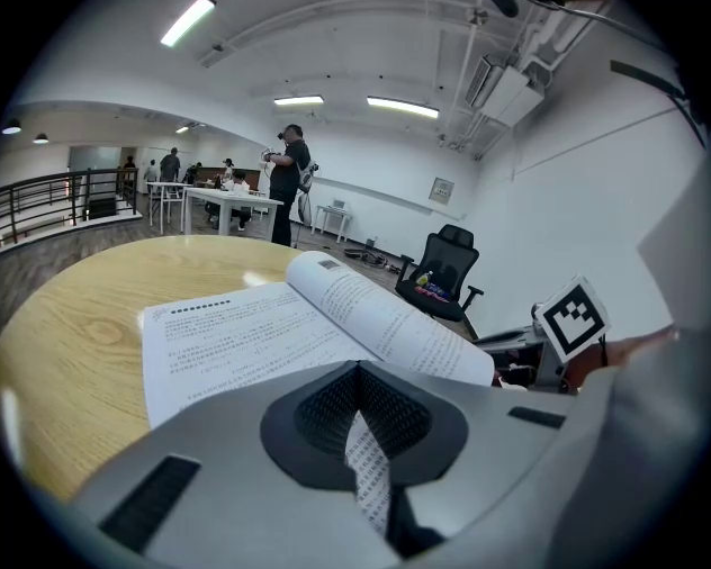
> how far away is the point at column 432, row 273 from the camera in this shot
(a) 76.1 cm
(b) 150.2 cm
(b) 150.2 cm
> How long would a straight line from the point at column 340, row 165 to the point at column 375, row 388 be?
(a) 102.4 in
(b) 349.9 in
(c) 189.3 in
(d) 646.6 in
(c) 189.3 in
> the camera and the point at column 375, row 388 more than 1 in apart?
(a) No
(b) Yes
(b) Yes
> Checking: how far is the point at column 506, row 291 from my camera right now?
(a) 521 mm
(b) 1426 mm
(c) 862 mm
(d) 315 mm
(b) 1426 mm
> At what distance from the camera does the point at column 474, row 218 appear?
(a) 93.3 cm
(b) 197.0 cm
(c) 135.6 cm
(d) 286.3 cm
(d) 286.3 cm
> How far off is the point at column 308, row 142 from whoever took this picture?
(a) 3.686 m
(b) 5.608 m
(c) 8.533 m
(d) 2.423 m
(a) 3.686 m
